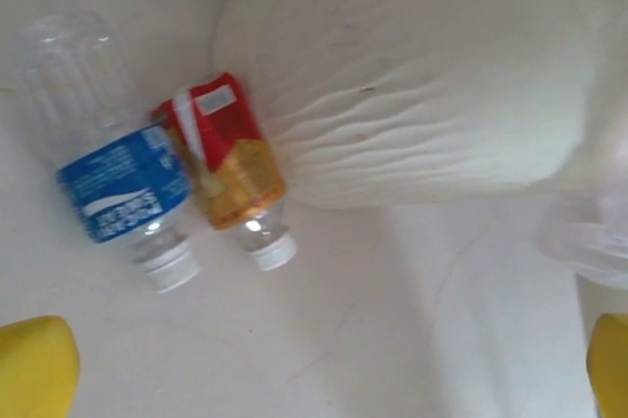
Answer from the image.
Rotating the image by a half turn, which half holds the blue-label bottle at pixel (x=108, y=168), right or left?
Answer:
right
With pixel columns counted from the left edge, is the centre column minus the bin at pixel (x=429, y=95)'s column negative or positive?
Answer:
negative
